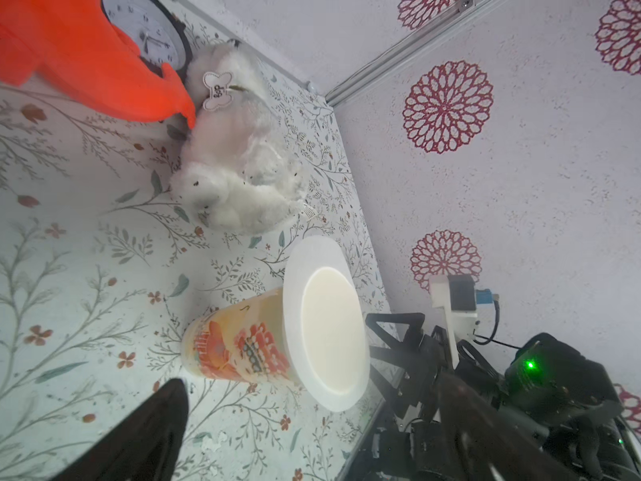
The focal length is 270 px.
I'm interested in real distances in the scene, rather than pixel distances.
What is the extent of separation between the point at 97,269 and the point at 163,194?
0.318 feet

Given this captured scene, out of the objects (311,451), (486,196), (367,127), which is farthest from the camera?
(367,127)

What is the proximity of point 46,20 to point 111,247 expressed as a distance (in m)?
0.161

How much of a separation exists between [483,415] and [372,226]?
75.9 cm

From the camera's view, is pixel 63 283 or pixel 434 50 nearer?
pixel 63 283

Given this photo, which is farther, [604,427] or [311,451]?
[311,451]

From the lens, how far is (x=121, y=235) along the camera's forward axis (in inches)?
10.02

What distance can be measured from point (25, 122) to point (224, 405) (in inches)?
11.84

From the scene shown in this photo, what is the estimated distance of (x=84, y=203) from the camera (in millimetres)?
237

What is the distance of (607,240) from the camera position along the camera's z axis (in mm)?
550

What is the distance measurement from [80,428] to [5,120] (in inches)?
9.05

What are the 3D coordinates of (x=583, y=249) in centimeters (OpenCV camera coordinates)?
(55.9, 1.7, 57.1)

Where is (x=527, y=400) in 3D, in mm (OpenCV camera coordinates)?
(201, 146, 263)

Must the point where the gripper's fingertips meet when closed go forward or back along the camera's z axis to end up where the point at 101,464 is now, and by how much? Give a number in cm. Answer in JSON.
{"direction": "back", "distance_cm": 4.1}

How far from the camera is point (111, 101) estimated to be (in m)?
0.222

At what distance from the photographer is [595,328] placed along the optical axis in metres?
0.574

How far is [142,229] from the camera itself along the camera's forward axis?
0.887ft

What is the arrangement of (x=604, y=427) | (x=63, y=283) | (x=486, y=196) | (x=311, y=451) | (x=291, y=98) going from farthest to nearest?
(x=486, y=196) → (x=291, y=98) → (x=311, y=451) → (x=604, y=427) → (x=63, y=283)

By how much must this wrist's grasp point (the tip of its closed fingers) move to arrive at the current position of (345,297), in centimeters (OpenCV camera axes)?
(2.1, -0.5, 13.4)

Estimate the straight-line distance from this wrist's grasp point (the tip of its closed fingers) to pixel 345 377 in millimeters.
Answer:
115

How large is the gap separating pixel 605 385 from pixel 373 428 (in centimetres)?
37.7

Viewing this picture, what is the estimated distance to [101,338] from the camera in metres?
0.223

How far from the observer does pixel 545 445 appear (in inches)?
10.50

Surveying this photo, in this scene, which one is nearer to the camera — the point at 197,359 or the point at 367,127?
the point at 197,359

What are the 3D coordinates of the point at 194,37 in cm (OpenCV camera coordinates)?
(-19.1, -28.8, 40.4)

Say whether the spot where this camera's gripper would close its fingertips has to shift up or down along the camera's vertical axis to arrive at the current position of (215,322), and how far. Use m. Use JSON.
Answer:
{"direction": "down", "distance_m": 0.022}

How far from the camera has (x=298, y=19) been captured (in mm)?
544
